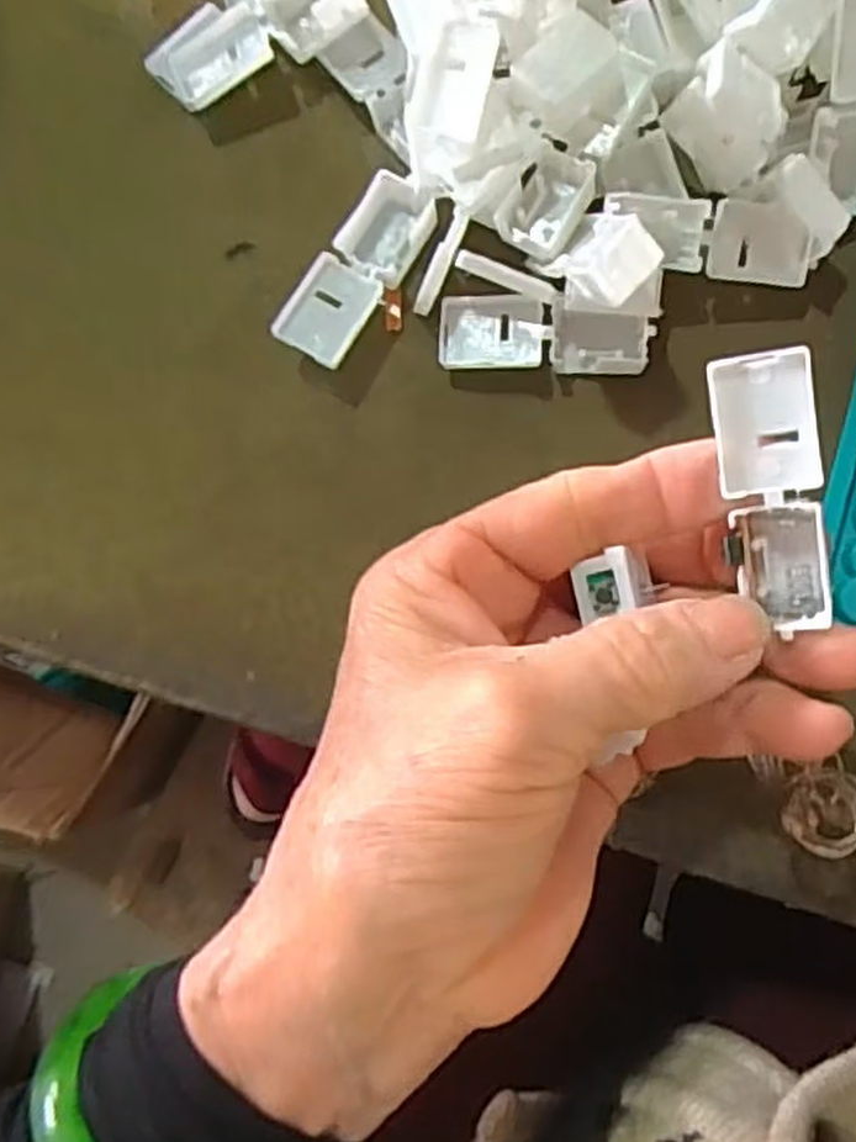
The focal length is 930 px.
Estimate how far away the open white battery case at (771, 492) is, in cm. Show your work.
Endpoints: (754, 354), (789, 638)
Physical span ≈ 5.8 cm
Span in pixels = √((789 − 754)² + (638 − 354)²) = 286 px
Distance from the camera = focal length × physical span / span in pixels = 930 × 5.8 / 286 = 18.9 cm
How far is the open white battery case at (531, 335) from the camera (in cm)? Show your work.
Endpoints: (437, 330), (651, 338)
Physical span ≈ 5.7 cm
Span in pixels = √((651 − 437)² + (338 − 330)²) = 214 px
Distance from the camera = focal length × physical span / span in pixels = 930 × 5.7 / 214 = 24.8 cm
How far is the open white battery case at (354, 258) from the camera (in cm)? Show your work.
Endpoints: (416, 184), (297, 351)
Physical span ≈ 5.5 cm
Span in pixels = √((416 − 297)² + (351 − 184)²) = 205 px
Distance from the camera = focal length × physical span / span in pixels = 930 × 5.5 / 205 = 25.0 cm
